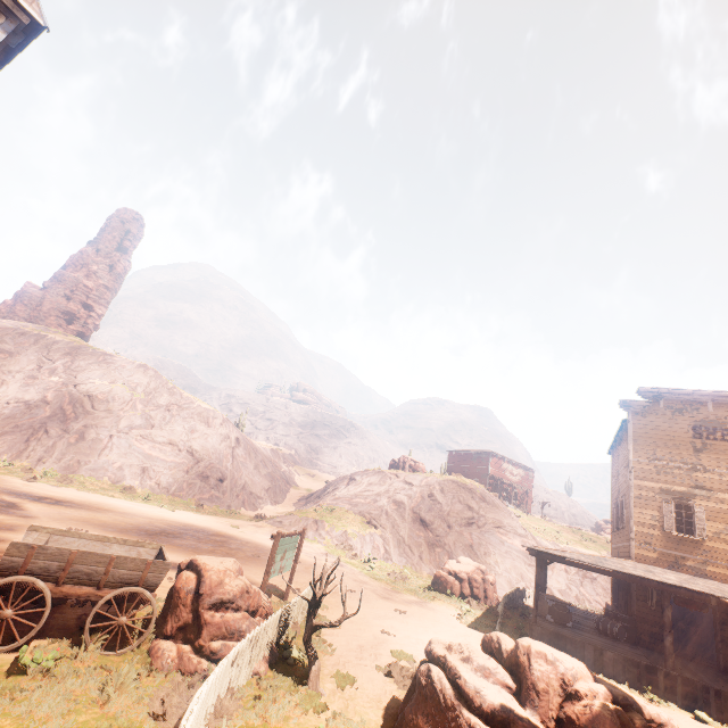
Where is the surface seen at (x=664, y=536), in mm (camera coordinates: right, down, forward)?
(13935, 7982, 16859)

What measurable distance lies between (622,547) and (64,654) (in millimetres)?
23533

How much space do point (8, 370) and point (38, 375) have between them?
3253 millimetres

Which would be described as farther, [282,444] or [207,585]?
[282,444]

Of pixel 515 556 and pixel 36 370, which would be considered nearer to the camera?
pixel 515 556

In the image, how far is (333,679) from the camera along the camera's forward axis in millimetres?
8086

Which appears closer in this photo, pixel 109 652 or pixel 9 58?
pixel 109 652

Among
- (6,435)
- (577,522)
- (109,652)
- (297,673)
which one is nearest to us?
(109,652)

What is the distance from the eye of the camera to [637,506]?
17.7 meters

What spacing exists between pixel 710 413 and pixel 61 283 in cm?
7761

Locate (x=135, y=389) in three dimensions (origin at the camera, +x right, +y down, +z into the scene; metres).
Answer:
(-25.24, 2.83, 40.28)

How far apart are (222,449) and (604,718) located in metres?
38.1

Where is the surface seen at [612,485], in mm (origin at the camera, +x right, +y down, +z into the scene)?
(16750, 8164, 24531)

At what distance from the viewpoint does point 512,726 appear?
18.2 feet

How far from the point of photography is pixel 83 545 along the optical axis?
812cm

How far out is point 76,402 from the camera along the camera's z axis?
34844 mm

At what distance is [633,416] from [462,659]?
59.3 feet

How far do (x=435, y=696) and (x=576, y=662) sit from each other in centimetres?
278

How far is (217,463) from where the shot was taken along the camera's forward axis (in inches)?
1452

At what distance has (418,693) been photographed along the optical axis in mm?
6285

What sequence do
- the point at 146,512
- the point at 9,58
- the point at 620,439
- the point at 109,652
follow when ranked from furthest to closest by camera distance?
the point at 146,512 > the point at 620,439 > the point at 9,58 > the point at 109,652

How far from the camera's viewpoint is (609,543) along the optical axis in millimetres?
39875

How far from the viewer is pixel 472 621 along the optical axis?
16312 mm
